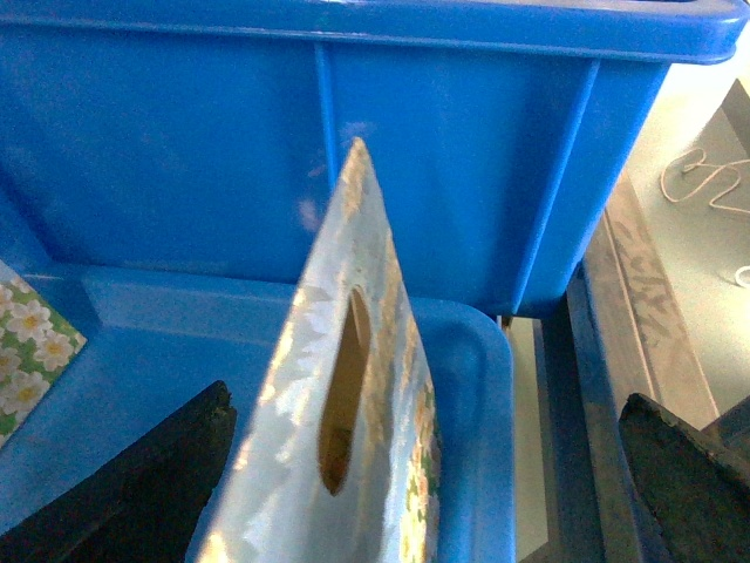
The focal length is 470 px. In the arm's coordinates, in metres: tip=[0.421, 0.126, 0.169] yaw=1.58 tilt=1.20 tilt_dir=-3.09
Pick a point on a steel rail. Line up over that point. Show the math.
Steel rail: at (639, 353)
Where the gripper would land: (435, 513)
Offset right in the picture: about 0.102 m
Offset up in the picture: about 0.074 m
Picture right, in the arm's axes = (cos(yaw), sin(yaw)) = (cos(1.58), sin(1.58)) = (-0.009, 1.000)
Picture up, in the arm's axes = (-sin(yaw), cos(yaw)) = (-1.000, -0.009)
Move = offset right * picture right + offset up * picture up = 0.102 * (-0.009, 1.000) + 0.074 * (-1.000, -0.009) = (-0.075, 0.101) m
New position = tip + move = (0.421, 0.126) + (-0.075, 0.101) = (0.346, 0.227) m
Length of the move = sqrt((-0.075)^2 + 0.101^2) = 0.126 m
Lined up before the move (within 0.02 m)? 0.126 >= 0.02, so no
